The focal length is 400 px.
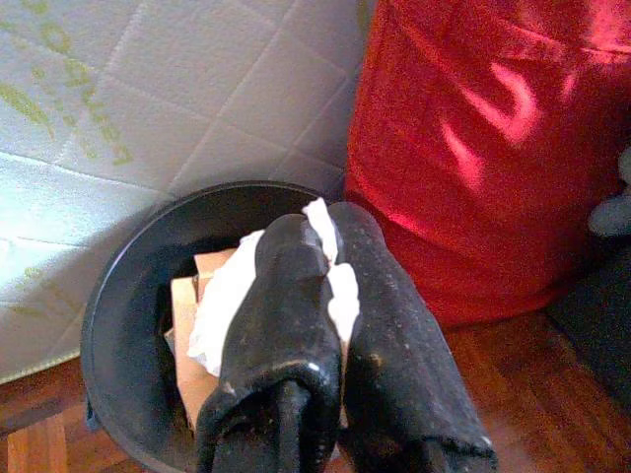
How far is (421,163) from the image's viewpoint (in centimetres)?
34.2

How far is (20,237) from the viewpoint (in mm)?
359

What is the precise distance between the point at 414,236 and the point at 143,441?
0.983ft

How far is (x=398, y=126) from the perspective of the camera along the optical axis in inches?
13.20

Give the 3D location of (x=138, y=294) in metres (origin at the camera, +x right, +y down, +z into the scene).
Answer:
(-0.180, 0.063, 0.405)

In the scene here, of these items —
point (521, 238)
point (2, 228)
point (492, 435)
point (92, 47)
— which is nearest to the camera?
point (92, 47)

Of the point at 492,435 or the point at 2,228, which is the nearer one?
the point at 2,228

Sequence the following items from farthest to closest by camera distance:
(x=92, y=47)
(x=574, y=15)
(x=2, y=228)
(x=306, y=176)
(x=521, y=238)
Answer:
1. (x=306, y=176)
2. (x=521, y=238)
3. (x=2, y=228)
4. (x=92, y=47)
5. (x=574, y=15)

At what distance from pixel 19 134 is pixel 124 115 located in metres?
0.072

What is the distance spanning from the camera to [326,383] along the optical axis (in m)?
0.054

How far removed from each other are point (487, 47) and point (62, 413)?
630mm

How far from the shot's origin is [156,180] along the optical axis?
1.241ft

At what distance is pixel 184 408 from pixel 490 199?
37.2cm

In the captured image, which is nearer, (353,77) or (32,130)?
(32,130)

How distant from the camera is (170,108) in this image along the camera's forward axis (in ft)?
1.067

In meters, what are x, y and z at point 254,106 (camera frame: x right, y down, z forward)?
(-0.055, -0.115, 0.363)

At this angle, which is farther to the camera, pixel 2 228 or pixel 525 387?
pixel 525 387

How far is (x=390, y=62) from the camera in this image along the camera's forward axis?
1.016 feet

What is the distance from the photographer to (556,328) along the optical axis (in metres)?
0.634

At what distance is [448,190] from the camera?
35.0 centimetres

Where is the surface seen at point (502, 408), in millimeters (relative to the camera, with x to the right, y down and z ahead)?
(277, 261, 588)

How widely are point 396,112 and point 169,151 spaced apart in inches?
8.00

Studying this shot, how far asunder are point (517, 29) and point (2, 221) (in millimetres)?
416
